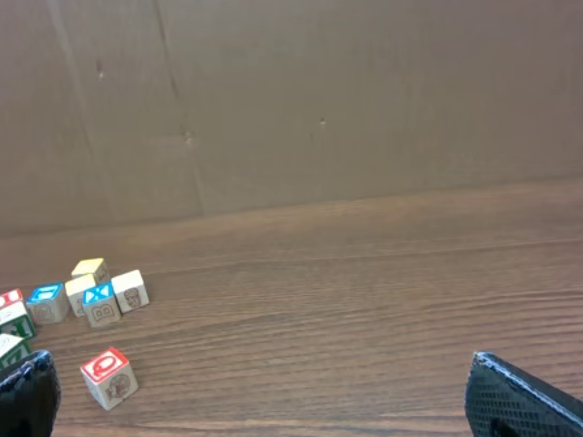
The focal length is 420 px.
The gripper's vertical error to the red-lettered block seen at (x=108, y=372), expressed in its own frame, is 176 mm down.
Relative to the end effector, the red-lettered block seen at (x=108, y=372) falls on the left.
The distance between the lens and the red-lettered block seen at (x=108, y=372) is 332 mm.
